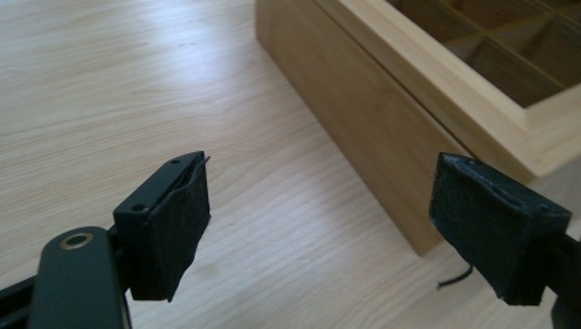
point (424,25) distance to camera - 204 mm
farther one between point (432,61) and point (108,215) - Point (108,215)
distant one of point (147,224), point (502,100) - Point (502,100)
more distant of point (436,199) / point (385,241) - Point (385,241)
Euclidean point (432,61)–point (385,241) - 100 mm
